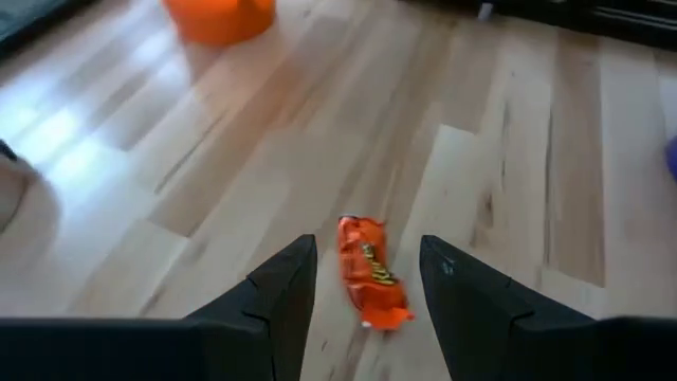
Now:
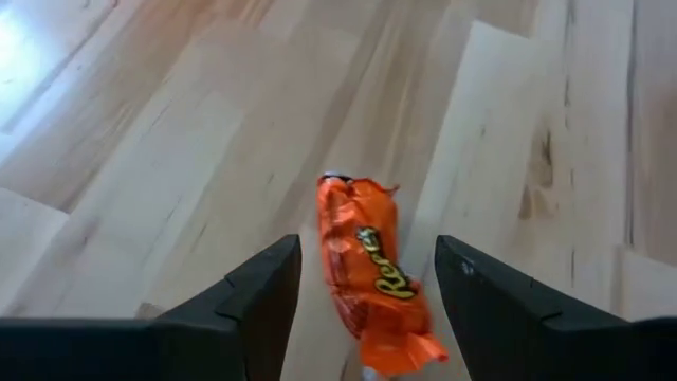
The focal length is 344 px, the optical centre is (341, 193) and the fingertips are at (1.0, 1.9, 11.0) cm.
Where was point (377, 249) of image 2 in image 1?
[373, 256]
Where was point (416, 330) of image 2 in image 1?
[397, 305]
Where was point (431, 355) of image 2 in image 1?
[404, 316]
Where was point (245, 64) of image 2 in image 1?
[294, 153]
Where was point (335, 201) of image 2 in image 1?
[348, 230]
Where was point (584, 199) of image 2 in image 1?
[515, 236]
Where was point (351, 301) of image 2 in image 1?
[357, 287]
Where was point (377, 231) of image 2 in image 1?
[372, 246]
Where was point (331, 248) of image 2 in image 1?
[345, 257]
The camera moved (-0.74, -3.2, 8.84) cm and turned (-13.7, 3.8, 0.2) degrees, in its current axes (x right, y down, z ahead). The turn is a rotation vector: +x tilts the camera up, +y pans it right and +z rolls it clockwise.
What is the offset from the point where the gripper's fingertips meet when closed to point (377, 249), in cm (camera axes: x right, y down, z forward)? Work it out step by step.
Match in image 1: (373, 256)
Lens distortion: small
Corrected for the turn = (373, 256) rotated by (13.7, -3.8, -0.2) degrees = (350, 173)
Shift in y = 173 - 249 = -76 px
Pixels from centre = 173 - 193 = -20 px
Depth = (focal length · move down - pixels from centre · move ahead) / shift = (344 · (-3.2) - (-20) · 8.84) / (-76) = (-1100.8 - (-176.8)) / (-76) = -924 / (-76) = 12.2 cm
Right of the camera = (x - centre x) · depth / focal length = (377 - 341) · 12.2 / 344 = 1.3 cm
Down from the camera = (y - centre y) · depth / focal length = (249 - 193) · 12.2 / 344 = 2.0 cm
From the fingertips = (right, down, depth) - fingertips = (1.3, 2.0, 12.2) - (1.0, 1.9, 11.0) = (0.3, 0.1, 1.2) cm
Between the fingers? maybe
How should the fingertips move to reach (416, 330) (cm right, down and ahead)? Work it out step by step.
Match in image 1: (397, 305)
Lens distortion: small
Corrected for the turn = (397, 305) rotated by (13.7, -3.8, -0.2) degrees = (372, 218)
Shift in y = 218 - 330 = -112 px
Pixels from centre = 218 - 193 = 25 px
Depth = (focal length · move down - pixels from centre · move ahead) / shift = (344 · (-3.2) - 25 · 8.84) / (-112) = (-1100.8 - 221) / (-112) = -1321.8 / (-112) = 11.8 cm
Right of the camera = (x - centre x) · depth / focal length = (416 - 341) · 11.8 / 344 = 2.6 cm
Down from the camera = (y - centre y) · depth / focal length = (330 - 193) · 11.8 / 344 = 4.7 cm
From the fingertips = (right, down, depth) - fingertips = (2.6, 4.7, 11.8) - (1.0, 1.9, 11.0) = (1.6, 2.8, 0.8) cm
Between the fingers? no
